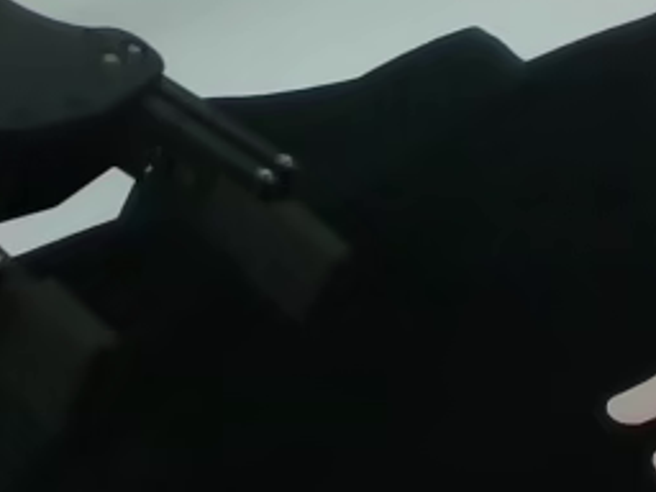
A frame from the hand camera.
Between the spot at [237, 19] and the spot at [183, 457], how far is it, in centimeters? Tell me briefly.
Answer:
The real-world distance between the spot at [183, 457] and the spot at [237, 19] is approximately 26.6 centimeters.
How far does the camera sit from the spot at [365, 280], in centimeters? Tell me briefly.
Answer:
The spot at [365, 280] is at a depth of 46.1 centimeters.
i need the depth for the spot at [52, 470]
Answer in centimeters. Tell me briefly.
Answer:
In camera coordinates, the spot at [52, 470] has a depth of 41.6 centimeters.
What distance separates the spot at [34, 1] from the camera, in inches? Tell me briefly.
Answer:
The depth of the spot at [34, 1] is 27.0 inches.
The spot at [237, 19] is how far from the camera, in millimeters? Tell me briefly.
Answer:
The z-distance from the camera to the spot at [237, 19] is 634 millimeters.
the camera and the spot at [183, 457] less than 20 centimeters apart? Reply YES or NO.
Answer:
NO
